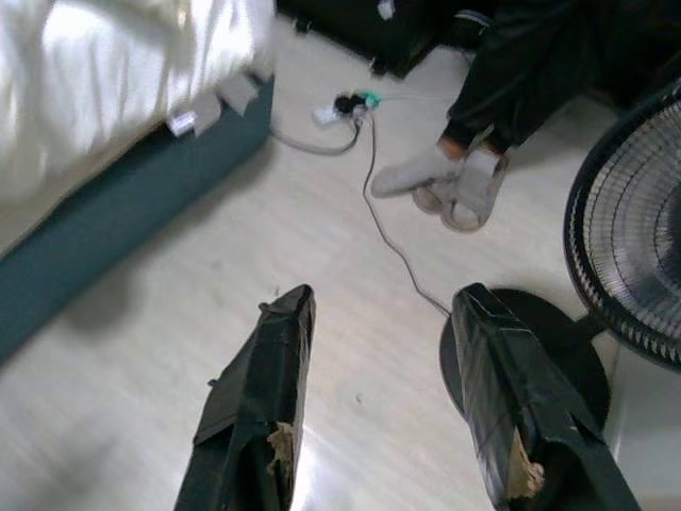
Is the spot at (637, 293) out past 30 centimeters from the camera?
yep

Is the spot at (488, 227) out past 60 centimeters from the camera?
yep

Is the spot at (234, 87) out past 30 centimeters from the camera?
yep

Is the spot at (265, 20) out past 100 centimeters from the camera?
nope

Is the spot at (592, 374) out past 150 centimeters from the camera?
nope

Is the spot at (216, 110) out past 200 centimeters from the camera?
nope

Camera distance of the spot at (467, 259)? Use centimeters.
102.1

